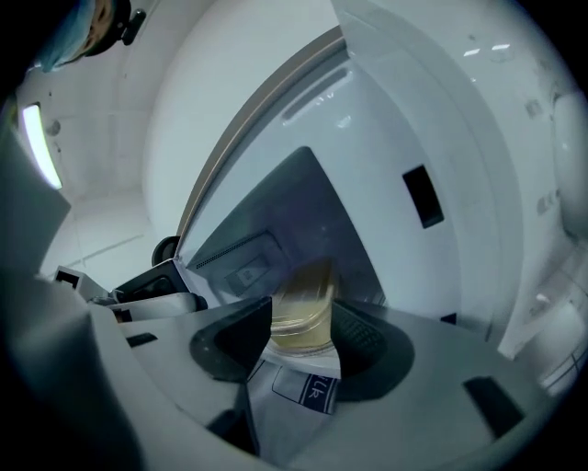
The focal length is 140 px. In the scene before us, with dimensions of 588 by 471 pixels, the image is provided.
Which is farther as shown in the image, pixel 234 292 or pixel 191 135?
pixel 191 135

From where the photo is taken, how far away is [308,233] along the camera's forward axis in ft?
1.232

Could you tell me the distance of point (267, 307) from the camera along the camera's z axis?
87 mm

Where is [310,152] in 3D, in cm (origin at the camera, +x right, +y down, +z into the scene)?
(0.7, -3.8, 6.0)

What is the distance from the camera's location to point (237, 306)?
0.073 m

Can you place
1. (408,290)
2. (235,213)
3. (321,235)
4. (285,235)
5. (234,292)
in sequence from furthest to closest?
(285,235), (321,235), (234,292), (235,213), (408,290)

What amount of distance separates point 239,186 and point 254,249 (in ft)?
1.016

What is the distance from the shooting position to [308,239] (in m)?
0.382

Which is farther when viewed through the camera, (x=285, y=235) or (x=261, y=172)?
(x=285, y=235)

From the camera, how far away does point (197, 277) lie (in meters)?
0.220

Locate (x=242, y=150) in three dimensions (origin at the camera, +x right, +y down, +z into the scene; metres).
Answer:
(-0.033, -0.049, 0.072)

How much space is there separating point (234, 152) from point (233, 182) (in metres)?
0.019

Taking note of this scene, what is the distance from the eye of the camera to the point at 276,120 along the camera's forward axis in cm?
5.7

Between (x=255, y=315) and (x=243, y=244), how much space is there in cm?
28.5

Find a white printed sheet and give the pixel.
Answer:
(308, 391)

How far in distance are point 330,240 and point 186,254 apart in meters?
0.301

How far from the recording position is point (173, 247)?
19.13 inches

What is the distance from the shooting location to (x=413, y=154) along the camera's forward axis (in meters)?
0.038
